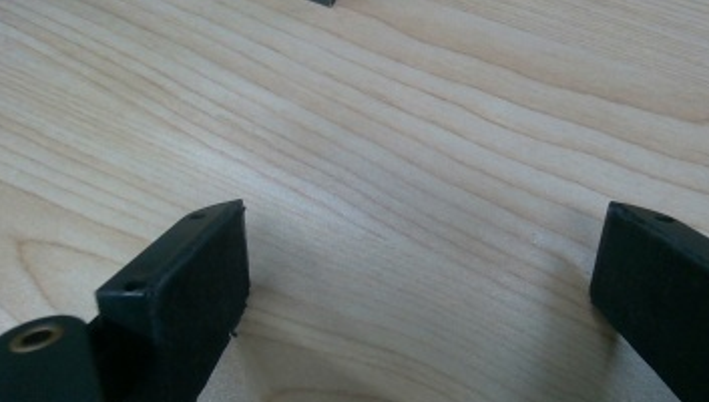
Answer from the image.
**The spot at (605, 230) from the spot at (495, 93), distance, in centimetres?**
6.1 cm.

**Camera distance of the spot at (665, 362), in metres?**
0.068 m.

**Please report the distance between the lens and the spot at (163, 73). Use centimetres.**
14.2 cm.

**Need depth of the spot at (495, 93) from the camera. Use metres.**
0.130 m.

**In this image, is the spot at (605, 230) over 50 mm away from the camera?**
Yep.

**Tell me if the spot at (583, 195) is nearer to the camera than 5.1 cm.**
Nope.

